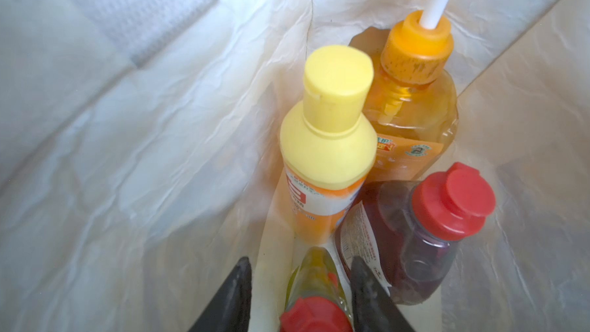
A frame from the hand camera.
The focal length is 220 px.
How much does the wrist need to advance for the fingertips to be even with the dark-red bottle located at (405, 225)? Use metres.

0.029 m

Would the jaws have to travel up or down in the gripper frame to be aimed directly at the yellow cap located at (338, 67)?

up

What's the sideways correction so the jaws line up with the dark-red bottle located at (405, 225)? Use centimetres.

right by 5.9 cm

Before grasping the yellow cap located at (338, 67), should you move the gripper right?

yes

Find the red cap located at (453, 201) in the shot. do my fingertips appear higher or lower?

lower

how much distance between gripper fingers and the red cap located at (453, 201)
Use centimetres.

7.1 cm

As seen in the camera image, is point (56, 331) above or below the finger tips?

below

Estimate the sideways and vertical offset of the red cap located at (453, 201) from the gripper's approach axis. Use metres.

right by 0.065 m and up by 0.026 m

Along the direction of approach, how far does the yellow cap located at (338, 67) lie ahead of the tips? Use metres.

0.024 m

